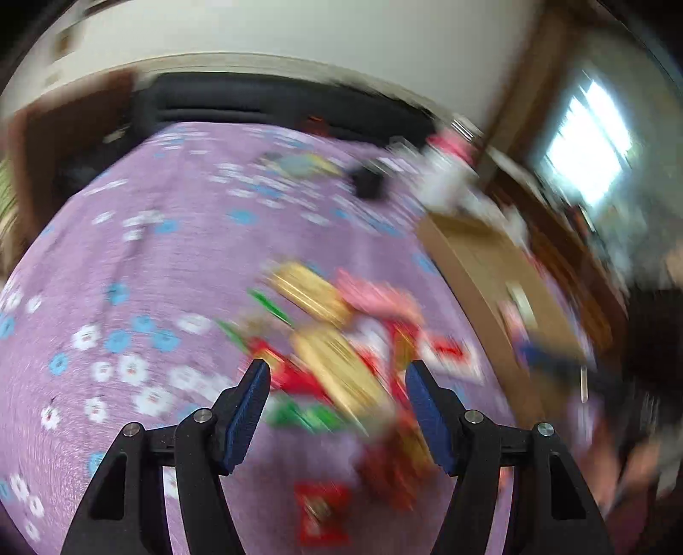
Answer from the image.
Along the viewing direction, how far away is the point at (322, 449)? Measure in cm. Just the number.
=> 14.7
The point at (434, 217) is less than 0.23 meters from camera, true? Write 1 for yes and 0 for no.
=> 0
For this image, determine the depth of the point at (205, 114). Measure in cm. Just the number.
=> 99.7
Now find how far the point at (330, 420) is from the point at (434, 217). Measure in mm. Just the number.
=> 305
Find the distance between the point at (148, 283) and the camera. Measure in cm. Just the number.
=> 18.1
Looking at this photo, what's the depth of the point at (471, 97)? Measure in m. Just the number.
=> 1.232
